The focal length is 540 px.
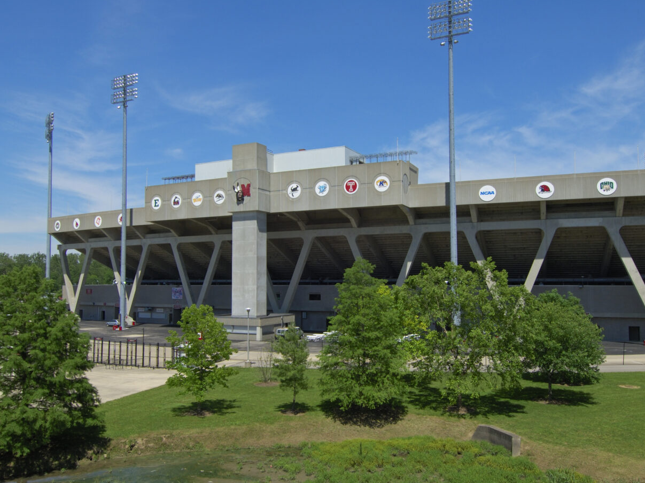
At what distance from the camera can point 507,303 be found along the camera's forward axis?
24005mm

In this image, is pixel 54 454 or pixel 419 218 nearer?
pixel 54 454

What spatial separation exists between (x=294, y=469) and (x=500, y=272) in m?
12.6

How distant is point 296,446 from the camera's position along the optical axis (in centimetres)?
2203

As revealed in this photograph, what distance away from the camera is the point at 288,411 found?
2549 cm

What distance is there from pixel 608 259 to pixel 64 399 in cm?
4644

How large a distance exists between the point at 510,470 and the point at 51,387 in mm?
16514

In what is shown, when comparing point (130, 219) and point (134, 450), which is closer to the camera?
point (134, 450)

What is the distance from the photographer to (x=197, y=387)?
2507cm

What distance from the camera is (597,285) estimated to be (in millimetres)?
47472

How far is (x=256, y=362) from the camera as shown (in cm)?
3914

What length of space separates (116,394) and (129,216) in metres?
37.4

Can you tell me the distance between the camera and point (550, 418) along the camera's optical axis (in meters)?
23.1

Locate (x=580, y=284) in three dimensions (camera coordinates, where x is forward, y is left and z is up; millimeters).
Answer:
(48773, -23568, -3927)

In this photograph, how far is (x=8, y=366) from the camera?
19059 mm

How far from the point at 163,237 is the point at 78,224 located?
515 inches

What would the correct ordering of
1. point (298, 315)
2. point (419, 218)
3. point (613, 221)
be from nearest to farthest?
point (613, 221), point (419, 218), point (298, 315)

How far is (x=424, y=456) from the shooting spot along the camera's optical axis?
747 inches

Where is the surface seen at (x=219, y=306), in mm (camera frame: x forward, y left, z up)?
(66951, 12727, -8104)

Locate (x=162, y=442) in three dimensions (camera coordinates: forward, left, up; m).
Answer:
(22.54, 6.68, -8.40)

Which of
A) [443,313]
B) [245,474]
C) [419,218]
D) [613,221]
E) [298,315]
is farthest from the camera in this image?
[298,315]

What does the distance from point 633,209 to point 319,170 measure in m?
27.0

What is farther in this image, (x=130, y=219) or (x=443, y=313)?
(x=130, y=219)
